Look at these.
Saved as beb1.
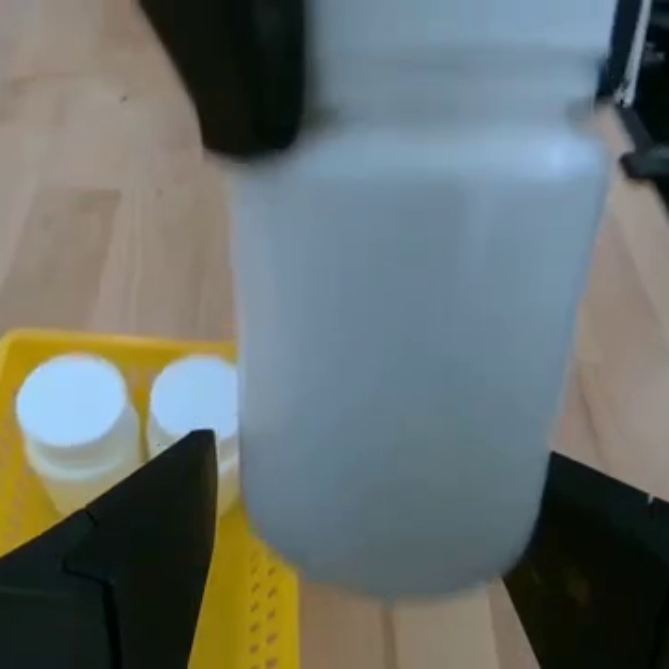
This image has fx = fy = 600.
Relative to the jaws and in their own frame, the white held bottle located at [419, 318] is 0 cm to the right, 4 cm up and 4 cm back.
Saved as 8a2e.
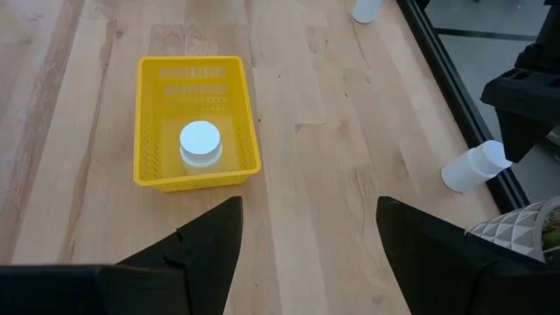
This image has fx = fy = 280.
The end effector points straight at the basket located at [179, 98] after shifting 13 cm to the left and 0 cm up.
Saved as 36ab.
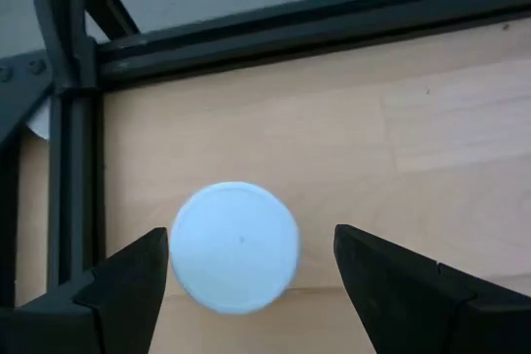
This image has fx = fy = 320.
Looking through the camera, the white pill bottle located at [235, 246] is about 9 cm away.
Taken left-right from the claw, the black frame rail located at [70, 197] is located 9 cm to the left.
